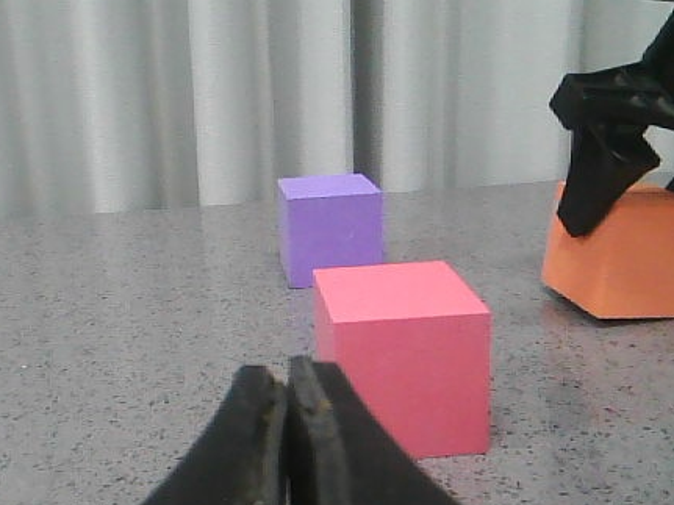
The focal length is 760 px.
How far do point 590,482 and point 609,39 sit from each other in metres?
0.581

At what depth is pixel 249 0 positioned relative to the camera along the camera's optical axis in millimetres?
678

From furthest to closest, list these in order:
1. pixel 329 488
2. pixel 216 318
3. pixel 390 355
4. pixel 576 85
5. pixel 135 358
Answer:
pixel 216 318
pixel 135 358
pixel 576 85
pixel 390 355
pixel 329 488

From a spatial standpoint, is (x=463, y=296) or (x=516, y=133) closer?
(x=463, y=296)

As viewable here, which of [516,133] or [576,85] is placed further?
[516,133]

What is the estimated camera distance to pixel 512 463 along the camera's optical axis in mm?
304

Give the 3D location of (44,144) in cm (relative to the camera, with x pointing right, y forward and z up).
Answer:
(-26.8, 68.8, 9.9)

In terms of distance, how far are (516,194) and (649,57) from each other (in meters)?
0.330

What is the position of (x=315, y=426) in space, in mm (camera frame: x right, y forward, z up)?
(-3, 96, -22)

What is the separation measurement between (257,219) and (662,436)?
399mm

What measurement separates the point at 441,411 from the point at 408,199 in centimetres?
42.6

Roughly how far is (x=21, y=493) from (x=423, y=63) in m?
0.548

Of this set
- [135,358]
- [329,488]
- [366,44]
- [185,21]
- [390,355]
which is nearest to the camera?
[329,488]

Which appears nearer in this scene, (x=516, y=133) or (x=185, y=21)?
(x=185, y=21)

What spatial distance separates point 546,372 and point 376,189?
165mm

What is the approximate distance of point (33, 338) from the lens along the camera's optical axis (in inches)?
16.68

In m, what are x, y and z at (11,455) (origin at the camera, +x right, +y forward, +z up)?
(-0.135, 0.312, -0.084)

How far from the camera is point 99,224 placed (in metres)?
0.656

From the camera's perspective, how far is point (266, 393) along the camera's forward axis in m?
0.107

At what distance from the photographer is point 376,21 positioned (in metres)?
0.708

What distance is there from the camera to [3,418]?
341 millimetres

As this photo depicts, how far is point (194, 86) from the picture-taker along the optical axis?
68.1cm

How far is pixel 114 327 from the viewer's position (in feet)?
1.431
